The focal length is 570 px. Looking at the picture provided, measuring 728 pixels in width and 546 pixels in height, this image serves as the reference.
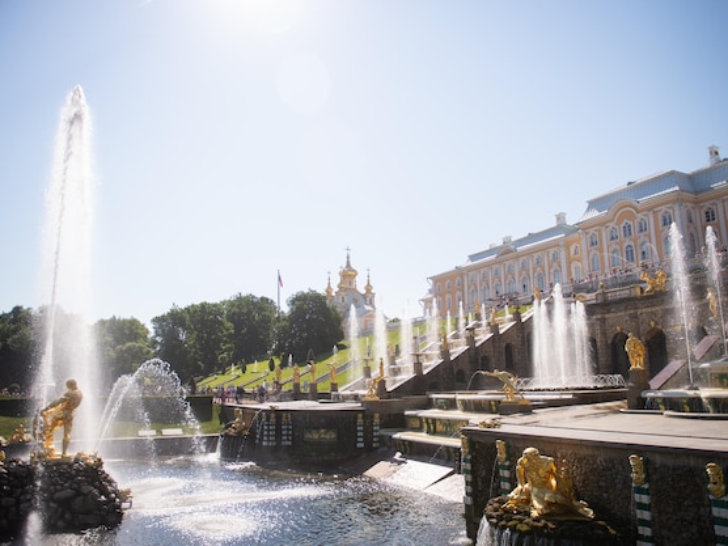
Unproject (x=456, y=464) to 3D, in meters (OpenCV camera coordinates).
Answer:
(2.78, 5.76, 17.12)

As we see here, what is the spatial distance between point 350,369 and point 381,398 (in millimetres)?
25770

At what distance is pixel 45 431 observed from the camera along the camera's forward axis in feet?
49.5

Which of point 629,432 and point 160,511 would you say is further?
point 160,511

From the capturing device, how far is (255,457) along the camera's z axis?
26210mm

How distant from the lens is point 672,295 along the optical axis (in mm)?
26082

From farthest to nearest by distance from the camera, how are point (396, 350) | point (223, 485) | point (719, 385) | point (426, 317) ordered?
point (426, 317)
point (396, 350)
point (223, 485)
point (719, 385)

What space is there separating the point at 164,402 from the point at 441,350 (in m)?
18.6

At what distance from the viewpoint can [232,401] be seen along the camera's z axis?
37.4m

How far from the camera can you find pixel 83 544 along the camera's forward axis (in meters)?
12.9

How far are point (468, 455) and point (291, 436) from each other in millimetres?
14171

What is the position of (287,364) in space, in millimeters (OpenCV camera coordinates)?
(-8963, 10764, 67248)

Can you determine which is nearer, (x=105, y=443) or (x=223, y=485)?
(x=223, y=485)

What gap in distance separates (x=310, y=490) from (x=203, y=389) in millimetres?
30901

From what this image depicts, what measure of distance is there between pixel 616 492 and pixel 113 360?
234ft

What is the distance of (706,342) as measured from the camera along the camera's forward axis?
19208mm

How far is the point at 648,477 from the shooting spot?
838 centimetres

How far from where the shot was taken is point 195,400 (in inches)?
1477

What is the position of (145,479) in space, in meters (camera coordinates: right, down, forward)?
(-8.10, 7.69, 21.45)

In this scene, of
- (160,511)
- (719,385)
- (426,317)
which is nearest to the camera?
(719,385)

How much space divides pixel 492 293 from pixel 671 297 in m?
46.0

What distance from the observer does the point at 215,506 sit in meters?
16.1
